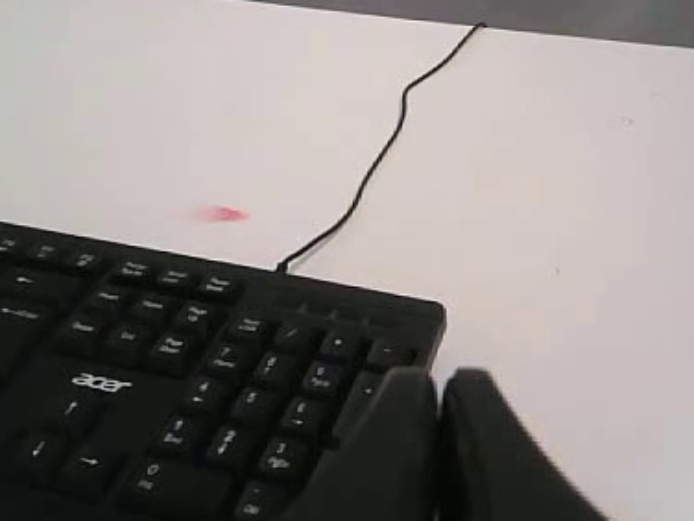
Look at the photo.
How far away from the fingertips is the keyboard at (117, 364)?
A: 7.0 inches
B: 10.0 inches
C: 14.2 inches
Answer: B: 10.0 inches
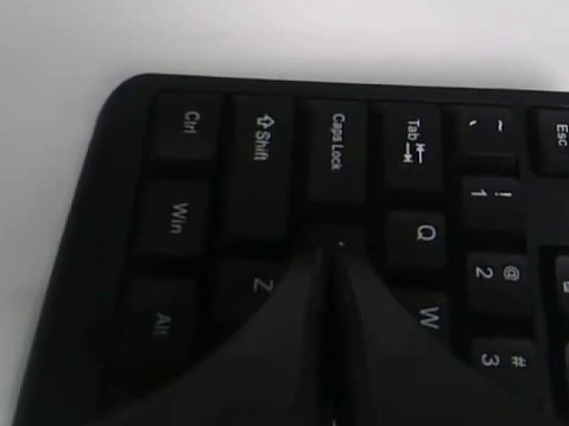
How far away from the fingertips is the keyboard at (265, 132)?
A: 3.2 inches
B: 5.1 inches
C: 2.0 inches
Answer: C: 2.0 inches
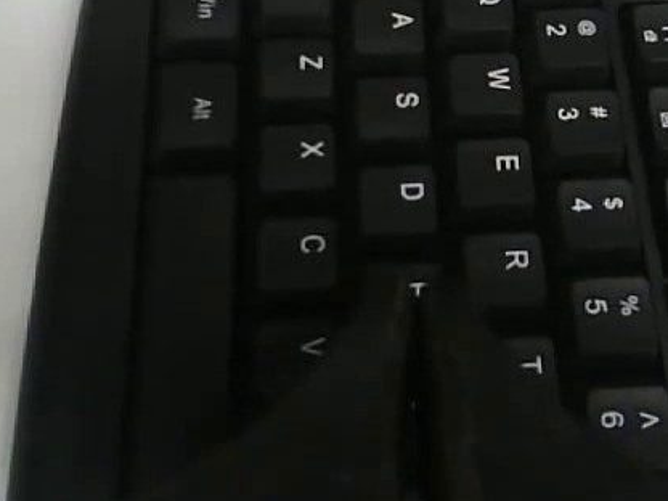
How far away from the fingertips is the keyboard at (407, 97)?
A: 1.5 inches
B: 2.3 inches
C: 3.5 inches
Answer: B: 2.3 inches
